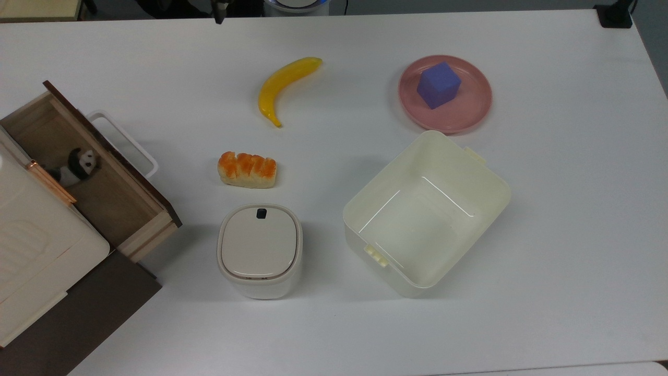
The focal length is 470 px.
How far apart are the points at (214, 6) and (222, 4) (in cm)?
1.1
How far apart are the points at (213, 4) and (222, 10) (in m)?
0.016
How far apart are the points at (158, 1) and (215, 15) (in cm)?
8.4
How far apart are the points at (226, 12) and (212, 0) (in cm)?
3.4
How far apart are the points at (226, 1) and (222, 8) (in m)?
0.027
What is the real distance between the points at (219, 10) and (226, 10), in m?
0.012
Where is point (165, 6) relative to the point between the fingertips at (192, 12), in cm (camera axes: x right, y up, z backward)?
-3.8, 0.8, 0.1
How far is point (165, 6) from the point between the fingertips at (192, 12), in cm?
3.9
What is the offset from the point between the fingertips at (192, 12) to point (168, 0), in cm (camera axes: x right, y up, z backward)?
-3.5, 1.7, -0.3
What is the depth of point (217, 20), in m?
0.623
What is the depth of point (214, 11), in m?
0.610
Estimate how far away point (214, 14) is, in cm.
61.6
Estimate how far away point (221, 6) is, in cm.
60.3
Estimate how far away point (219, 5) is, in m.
0.603
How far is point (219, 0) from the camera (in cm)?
59.2
